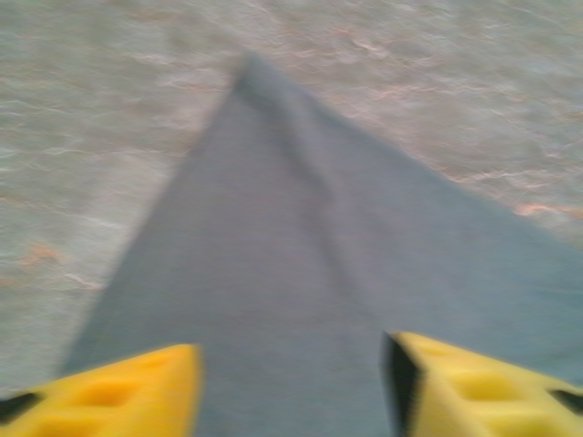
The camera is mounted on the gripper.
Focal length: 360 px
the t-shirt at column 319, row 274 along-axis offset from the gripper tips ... 11 cm
